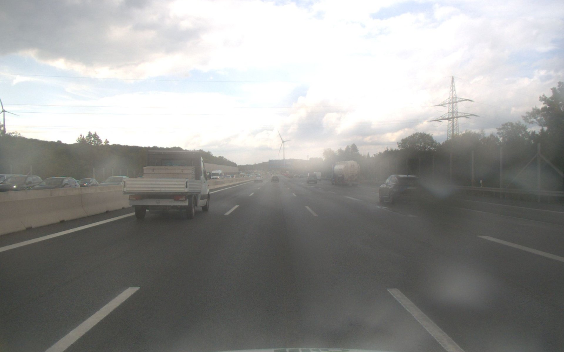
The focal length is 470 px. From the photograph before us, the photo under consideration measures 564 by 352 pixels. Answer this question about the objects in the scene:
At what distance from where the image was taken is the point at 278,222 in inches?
636

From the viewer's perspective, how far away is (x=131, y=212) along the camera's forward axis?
1472cm

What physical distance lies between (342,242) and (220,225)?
4832 millimetres

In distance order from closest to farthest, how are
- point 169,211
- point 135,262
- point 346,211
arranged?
point 135,262 < point 169,211 < point 346,211

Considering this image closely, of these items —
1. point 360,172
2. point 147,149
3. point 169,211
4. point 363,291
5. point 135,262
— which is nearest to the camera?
point 363,291

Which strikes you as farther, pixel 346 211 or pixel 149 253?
pixel 346 211

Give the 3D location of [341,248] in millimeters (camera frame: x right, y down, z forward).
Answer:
(1221, 1579, 10481)

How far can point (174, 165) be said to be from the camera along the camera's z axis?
52.2 feet

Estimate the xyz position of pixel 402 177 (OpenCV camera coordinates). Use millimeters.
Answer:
(6051, 237, 24749)

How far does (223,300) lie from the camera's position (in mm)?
5916

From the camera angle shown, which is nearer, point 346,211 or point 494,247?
point 494,247

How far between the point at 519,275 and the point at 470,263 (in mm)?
975

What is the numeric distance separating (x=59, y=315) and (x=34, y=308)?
51cm

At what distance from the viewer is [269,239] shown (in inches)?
463

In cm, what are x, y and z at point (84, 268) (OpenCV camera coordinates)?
(-332, 150, 779)

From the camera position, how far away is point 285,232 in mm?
13173

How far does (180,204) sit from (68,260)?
230 inches

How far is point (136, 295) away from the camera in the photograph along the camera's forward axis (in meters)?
6.04

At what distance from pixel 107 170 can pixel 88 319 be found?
29.5 feet

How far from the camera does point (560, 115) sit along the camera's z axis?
6540 centimetres

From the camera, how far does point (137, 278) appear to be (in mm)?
7008

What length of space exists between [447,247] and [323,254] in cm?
299
